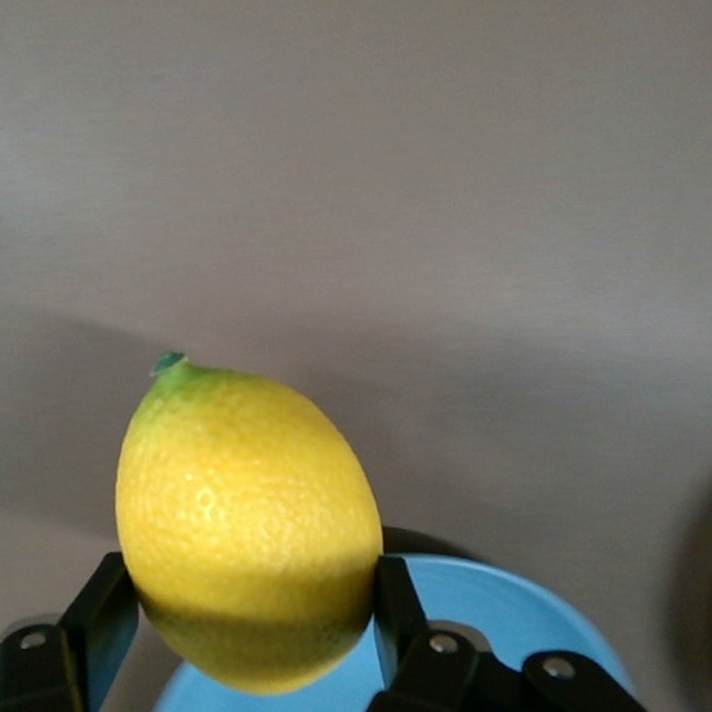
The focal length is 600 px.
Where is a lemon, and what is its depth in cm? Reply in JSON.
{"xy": [251, 532], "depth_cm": 11.8}
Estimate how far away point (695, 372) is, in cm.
24.3
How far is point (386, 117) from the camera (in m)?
0.22
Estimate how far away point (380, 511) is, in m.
0.24
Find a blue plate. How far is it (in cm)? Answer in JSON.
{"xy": [522, 617], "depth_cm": 24.2}
